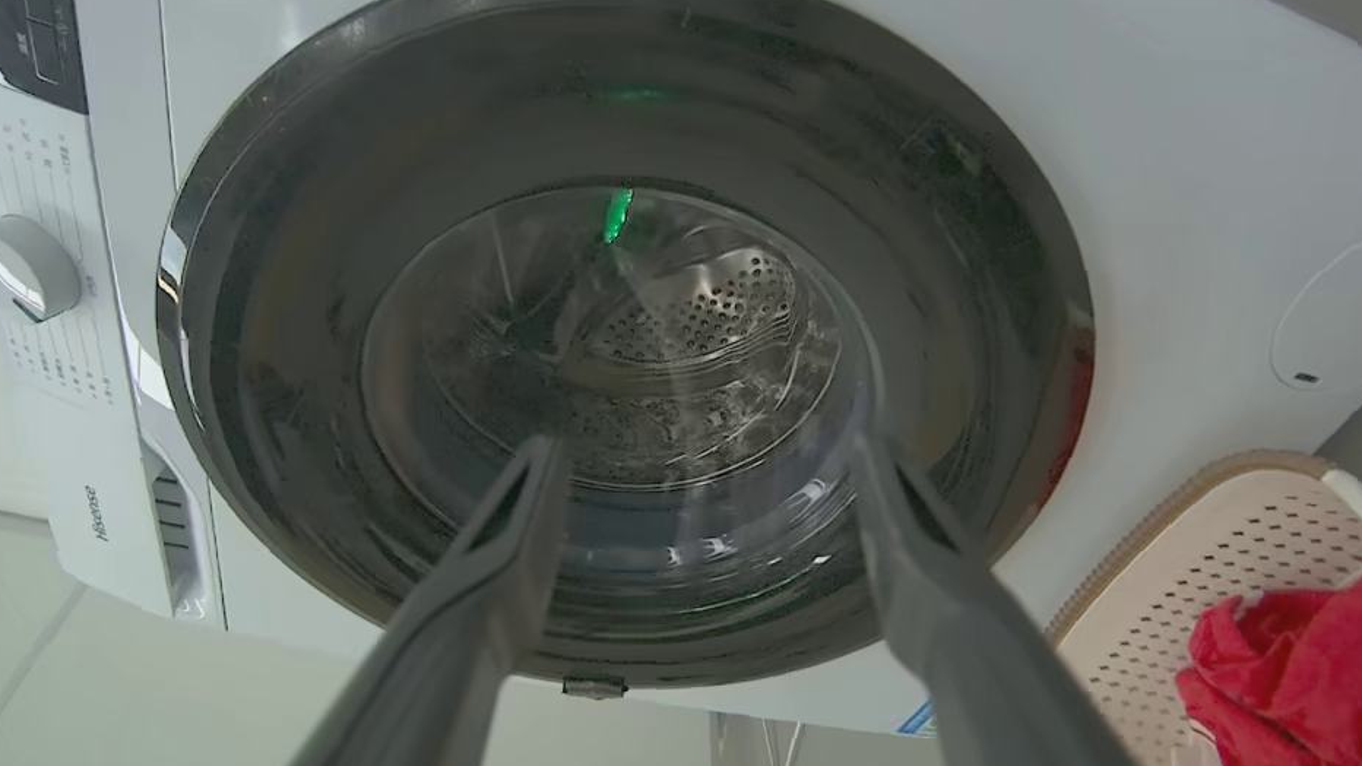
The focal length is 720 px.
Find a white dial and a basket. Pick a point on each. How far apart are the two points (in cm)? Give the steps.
White dial: pixel (31, 271), depth ≈ 37.3 cm
Basket: pixel (1270, 526), depth ≈ 42.7 cm
Difference in the image plane ≈ 72.3 cm
Depth difference = 42.7 - 37.3 = 5.4 cm
Total distance = sqrt(difference in the image plane^2 + depth difference^2) = sqrt(72.3^2 + 5.4^2) = 72.5 cm
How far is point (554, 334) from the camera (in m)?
0.440
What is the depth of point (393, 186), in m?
0.309
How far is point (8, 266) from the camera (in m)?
0.372
